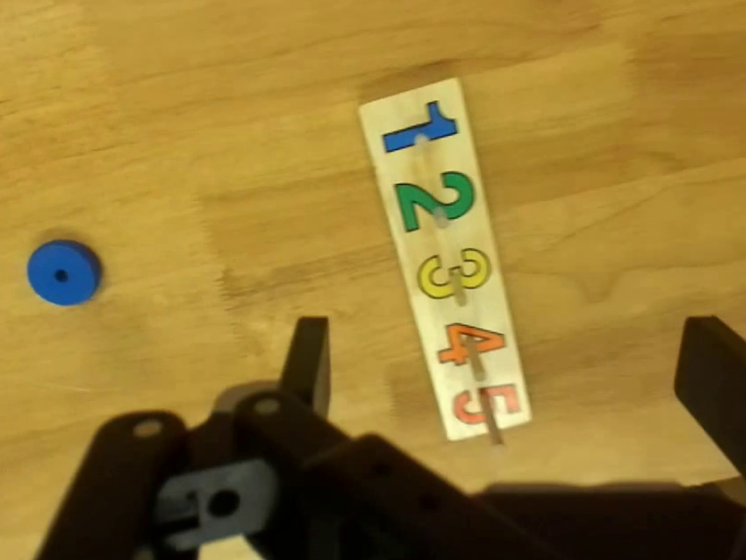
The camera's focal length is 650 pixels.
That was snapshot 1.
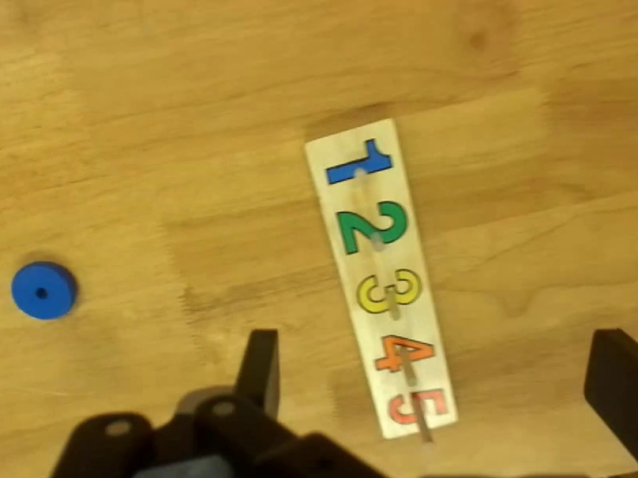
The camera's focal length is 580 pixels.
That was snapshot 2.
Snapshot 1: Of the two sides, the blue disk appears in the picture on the left.
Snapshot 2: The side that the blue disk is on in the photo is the left.
